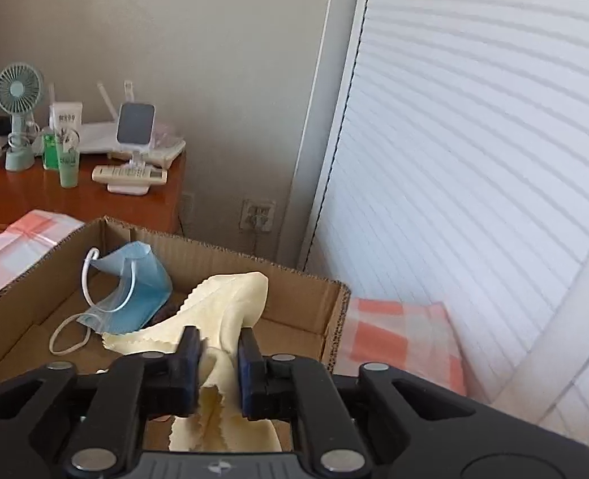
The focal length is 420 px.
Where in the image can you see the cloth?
(228, 305)

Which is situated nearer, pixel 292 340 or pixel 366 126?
pixel 292 340

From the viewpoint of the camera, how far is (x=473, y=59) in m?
0.450

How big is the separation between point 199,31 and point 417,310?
0.710 metres

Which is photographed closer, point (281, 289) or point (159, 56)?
point (281, 289)

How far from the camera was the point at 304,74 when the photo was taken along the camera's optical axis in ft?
2.968

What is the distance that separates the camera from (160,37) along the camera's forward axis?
2.626 feet

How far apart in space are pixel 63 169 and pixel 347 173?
0.553 meters

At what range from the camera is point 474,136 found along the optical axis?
457 mm

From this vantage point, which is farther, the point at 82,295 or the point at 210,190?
the point at 210,190

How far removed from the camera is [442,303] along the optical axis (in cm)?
49.6

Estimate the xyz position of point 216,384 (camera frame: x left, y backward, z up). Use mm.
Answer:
(24, -130, -47)

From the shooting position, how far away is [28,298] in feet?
0.962

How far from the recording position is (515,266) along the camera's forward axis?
1.244 feet

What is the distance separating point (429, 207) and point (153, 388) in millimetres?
513

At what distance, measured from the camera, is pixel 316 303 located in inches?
14.92

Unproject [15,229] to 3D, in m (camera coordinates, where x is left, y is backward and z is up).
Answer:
(0.344, -0.442, 0.013)

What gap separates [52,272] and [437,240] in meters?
0.447
